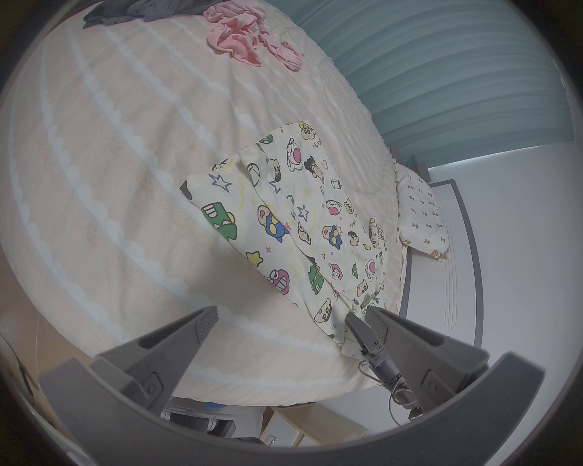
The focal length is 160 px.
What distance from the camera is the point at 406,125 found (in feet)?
3.281

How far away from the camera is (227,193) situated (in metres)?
0.160

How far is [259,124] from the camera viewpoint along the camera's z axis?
0.221 m

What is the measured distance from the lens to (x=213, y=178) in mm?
155

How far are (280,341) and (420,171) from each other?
161.0 cm

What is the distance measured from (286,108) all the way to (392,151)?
1.392 meters

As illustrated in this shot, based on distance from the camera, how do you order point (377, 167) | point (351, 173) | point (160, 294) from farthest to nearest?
point (377, 167)
point (351, 173)
point (160, 294)

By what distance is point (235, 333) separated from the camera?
16.6 cm

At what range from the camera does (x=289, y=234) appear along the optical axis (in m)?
0.224

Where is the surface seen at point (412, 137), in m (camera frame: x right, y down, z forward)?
(1.119, -0.878, 1.070)

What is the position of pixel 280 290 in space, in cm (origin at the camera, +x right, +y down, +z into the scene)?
(-1.4, 7.8, 20.7)

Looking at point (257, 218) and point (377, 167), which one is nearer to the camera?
point (257, 218)

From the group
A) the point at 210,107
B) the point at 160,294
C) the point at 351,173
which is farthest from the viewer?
the point at 351,173

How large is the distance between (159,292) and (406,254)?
104.4 cm

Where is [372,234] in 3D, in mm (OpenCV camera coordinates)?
(245, 6, 441)

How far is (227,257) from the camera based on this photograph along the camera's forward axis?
0.571 ft

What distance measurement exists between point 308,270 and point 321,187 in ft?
0.520

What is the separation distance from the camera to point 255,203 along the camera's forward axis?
0.183 m

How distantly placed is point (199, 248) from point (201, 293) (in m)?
0.050

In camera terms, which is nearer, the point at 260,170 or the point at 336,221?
the point at 260,170

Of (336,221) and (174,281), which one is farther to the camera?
(336,221)

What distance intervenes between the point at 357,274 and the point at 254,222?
0.942 feet

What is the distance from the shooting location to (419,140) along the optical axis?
105.8 cm
